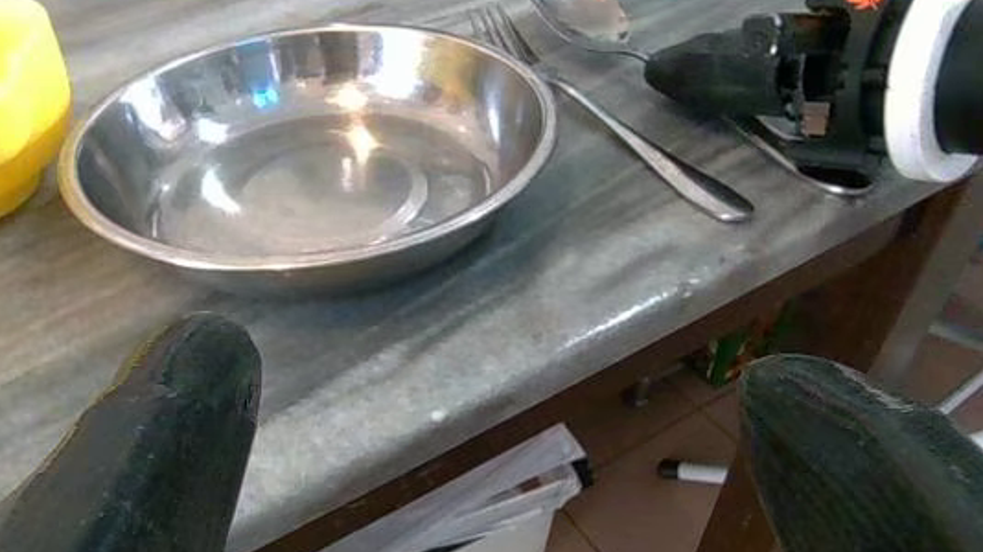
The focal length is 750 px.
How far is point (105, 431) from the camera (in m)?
0.069
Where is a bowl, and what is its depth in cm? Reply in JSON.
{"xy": [304, 142], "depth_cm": 27.6}
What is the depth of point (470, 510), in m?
0.691
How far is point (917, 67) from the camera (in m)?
0.210
